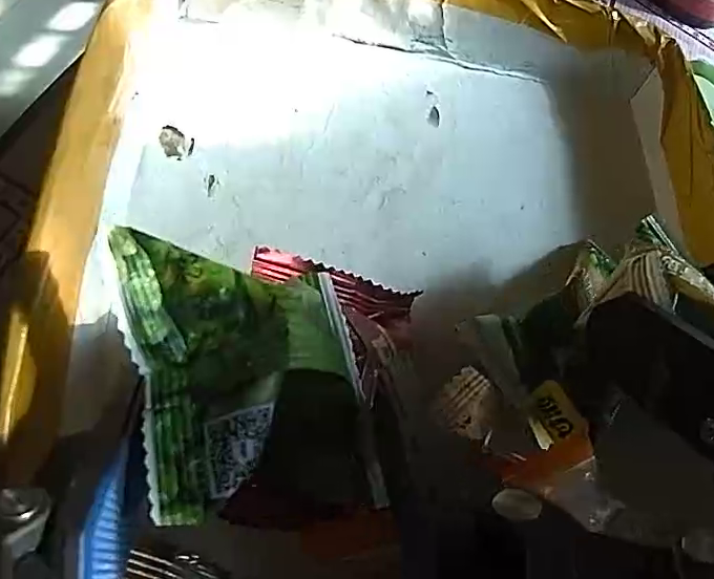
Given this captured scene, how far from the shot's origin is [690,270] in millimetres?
142

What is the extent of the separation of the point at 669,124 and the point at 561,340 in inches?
3.94

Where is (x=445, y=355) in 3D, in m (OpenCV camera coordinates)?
(0.025, 0.018, 0.179)

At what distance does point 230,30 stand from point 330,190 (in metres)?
0.063

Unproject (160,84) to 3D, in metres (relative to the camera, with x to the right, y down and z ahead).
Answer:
(-0.059, -0.062, 0.182)

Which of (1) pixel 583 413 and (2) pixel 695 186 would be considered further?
(2) pixel 695 186

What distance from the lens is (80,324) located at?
13.6 centimetres

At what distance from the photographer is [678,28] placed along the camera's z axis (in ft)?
0.879

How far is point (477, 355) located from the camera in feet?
0.576

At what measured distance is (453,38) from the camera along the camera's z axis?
0.210 meters

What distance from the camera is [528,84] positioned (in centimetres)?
22.0

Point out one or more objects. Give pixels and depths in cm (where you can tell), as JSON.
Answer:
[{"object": "yellow-edged box", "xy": [101, 116], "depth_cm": 13.6}, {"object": "green snack packet", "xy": [226, 369]}, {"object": "red packet", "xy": [354, 286]}]

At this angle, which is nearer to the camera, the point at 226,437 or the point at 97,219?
the point at 226,437

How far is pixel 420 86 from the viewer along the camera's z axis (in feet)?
0.687

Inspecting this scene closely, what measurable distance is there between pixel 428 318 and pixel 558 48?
0.362ft

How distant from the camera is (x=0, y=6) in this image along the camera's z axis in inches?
43.78

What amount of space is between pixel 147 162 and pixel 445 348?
10.0cm

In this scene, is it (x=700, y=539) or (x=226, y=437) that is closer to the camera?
(x=700, y=539)
